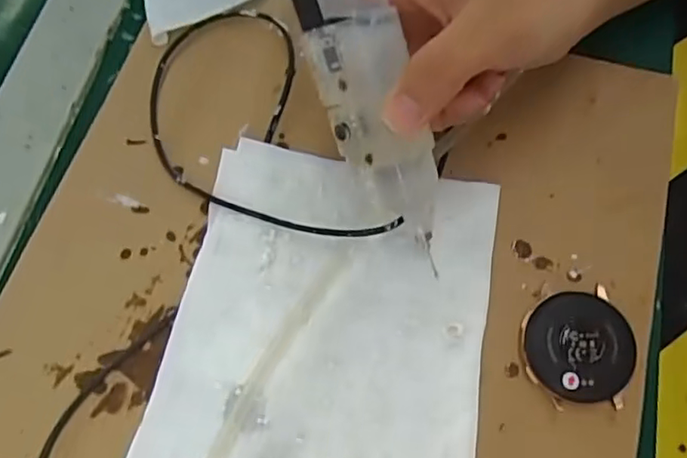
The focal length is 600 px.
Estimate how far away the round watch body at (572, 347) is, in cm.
23.5
